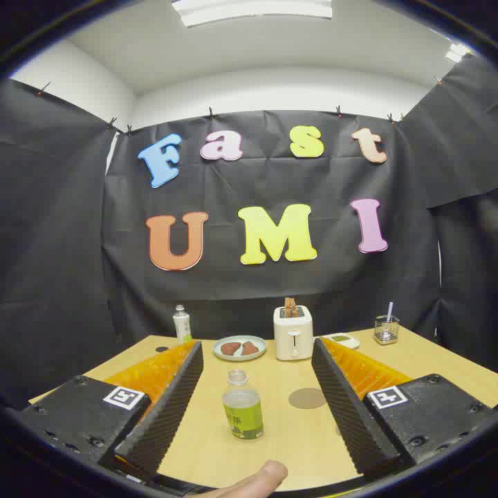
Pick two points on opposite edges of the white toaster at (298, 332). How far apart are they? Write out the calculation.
Physical span ~ 11.9 cm
Endpoints: (274, 334), (312, 331)
Span in the image = sqrt((312 - 274)**2 + (334 - 331)**2) = 38 px
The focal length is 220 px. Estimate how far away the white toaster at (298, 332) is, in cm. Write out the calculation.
Distance from the camera = focal length * physical span / span in the image = 220 * 11.9 / 38 = 68.9 cm
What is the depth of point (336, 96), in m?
1.137
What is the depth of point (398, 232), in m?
1.017
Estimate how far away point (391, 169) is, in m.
1.041
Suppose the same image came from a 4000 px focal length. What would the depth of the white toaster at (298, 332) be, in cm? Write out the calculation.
Distance from the camera = focal length * physical span / span in the image = 4000 * 11.9 / 38 = 1252.6 cm
